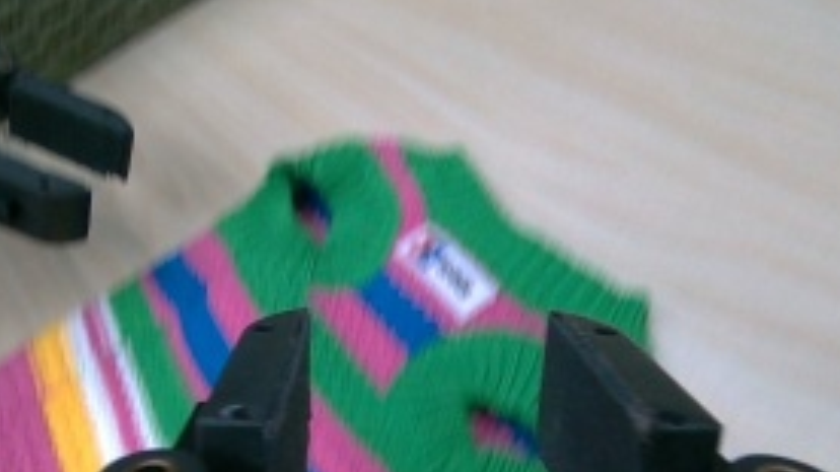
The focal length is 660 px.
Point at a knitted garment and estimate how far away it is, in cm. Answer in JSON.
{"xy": [369, 239], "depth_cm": 22.4}
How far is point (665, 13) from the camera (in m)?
0.262
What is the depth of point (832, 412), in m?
0.165
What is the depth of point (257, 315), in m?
0.216
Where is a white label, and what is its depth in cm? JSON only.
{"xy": [430, 257], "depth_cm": 21.4}
